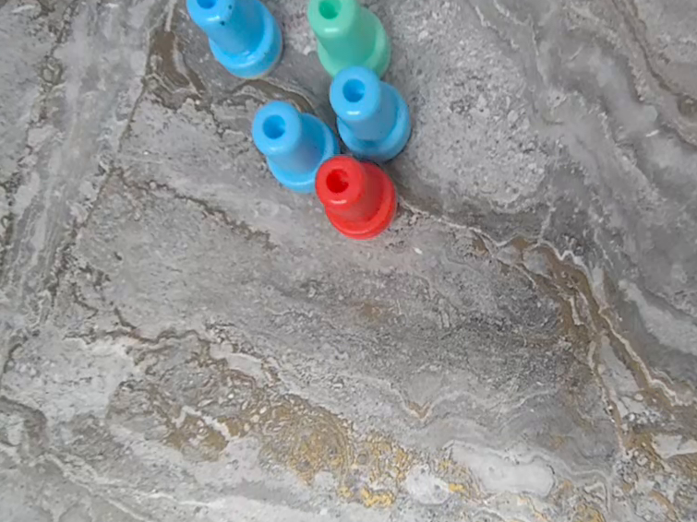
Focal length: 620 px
Depth estimate for the spot at (1, 166), please. Tell me briefly.

Close to 0.291 m.

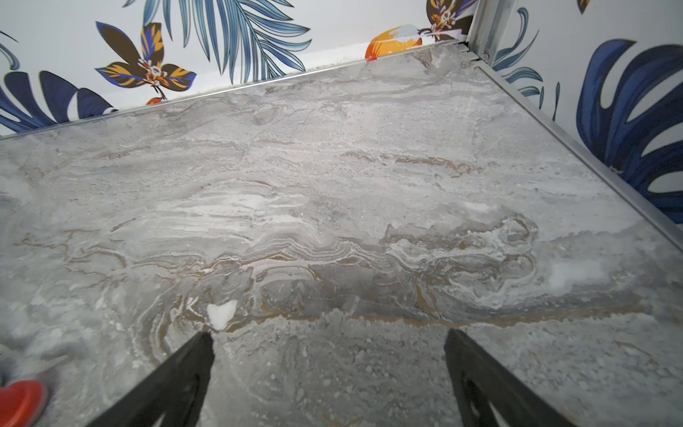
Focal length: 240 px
Depth estimate for the spot at (83, 338), please. Tell me briefly.

Close to 0.160 m.

